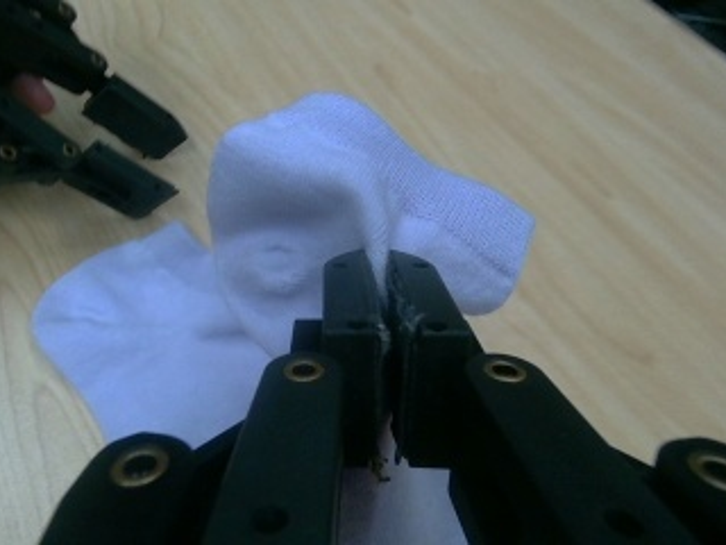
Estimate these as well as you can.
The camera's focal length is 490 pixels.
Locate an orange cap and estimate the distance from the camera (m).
The camera can't see the orange cap from here.
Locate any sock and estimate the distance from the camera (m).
323,194, 0.10 meters
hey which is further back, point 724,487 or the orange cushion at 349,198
No orange cushion in view, so I can't say.
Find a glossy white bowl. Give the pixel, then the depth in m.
This photo doesn't show any glossy white bowl.
